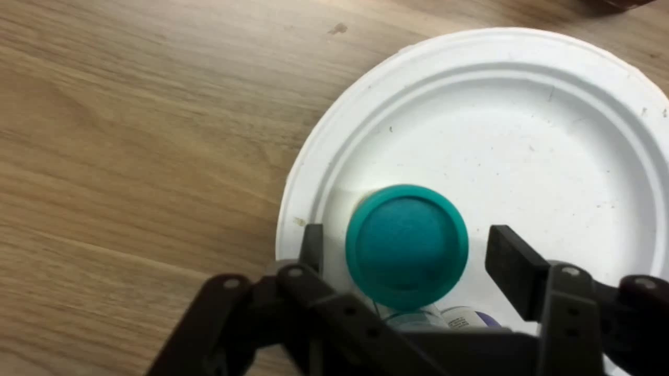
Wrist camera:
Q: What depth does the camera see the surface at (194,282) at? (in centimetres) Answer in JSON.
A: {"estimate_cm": 21.0}
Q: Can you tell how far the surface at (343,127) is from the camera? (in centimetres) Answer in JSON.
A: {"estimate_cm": 18.4}
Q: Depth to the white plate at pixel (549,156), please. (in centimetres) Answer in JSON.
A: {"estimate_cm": 20.5}
